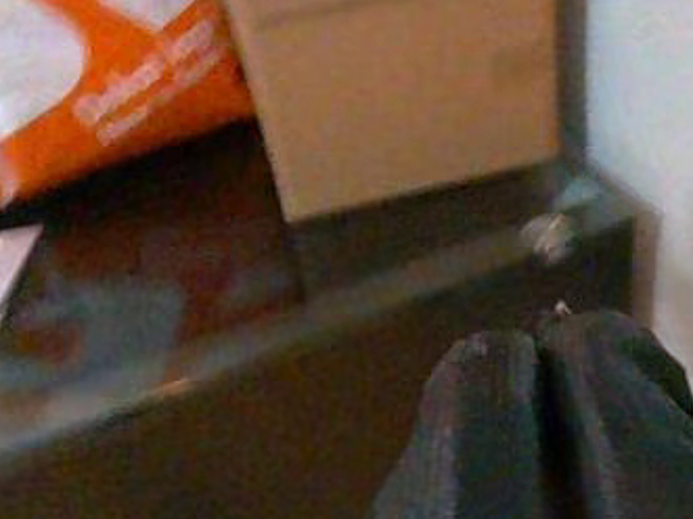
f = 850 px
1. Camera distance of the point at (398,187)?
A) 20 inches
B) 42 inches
A
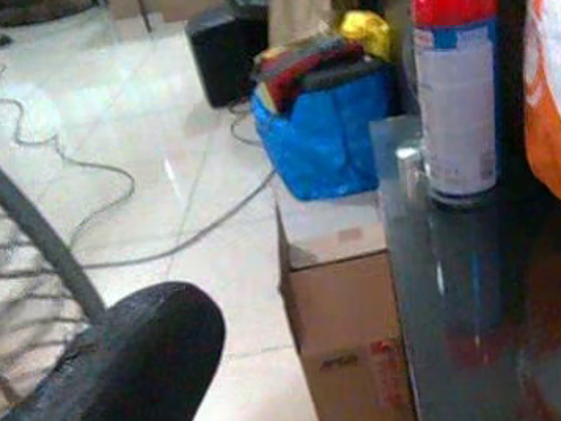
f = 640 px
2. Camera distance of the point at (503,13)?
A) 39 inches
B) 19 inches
B
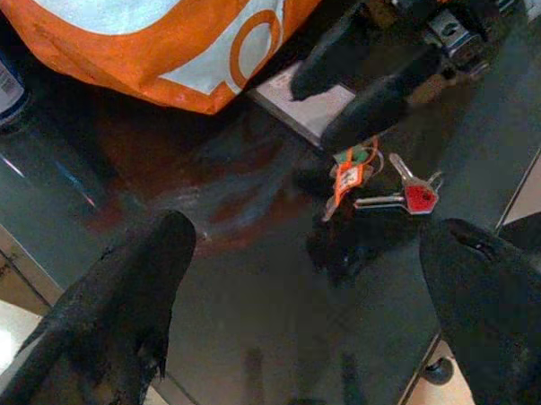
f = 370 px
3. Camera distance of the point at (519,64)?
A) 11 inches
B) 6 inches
A
